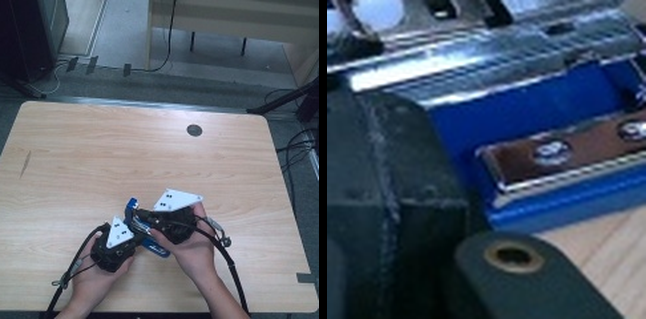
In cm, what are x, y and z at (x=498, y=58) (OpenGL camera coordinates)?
(0.2, 1.7, -12.0)

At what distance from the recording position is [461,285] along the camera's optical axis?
7.0cm

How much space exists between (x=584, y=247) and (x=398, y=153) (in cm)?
6.1

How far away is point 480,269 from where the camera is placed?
7.1cm

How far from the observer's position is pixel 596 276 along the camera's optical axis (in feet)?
0.432

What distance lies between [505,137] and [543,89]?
0.036ft

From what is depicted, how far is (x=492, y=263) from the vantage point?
7.2 centimetres

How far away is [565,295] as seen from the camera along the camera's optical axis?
0.069m

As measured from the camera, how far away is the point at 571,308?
0.220 ft

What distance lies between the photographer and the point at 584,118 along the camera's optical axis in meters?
0.133

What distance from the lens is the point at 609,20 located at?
12.5cm

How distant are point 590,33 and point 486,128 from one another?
0.079 feet

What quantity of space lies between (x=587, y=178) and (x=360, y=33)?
51 mm

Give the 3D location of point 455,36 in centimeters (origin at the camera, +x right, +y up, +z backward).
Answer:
(-0.5, 2.0, -11.6)

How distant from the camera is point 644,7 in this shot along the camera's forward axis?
4.93 inches

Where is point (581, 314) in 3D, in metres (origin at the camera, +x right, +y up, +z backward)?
(0.008, -0.014, -0.067)
